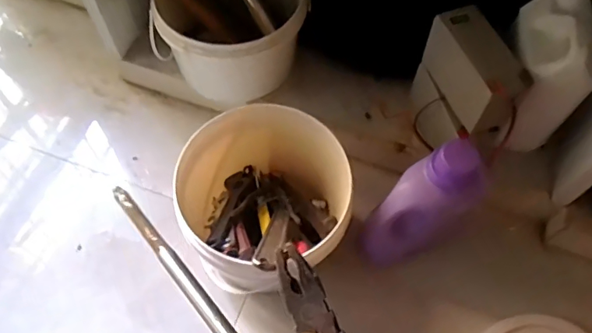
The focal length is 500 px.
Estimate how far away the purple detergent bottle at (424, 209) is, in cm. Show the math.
Edge pixels: (364, 252), (480, 157)
Actual size ≈ 20.0 cm
Size in the image = √((480 − 364)² + (252 − 157)²) = 150 px
Depth = focal length × actual size / size in the image = 500 × 20.0 / 150 = 66.7 cm
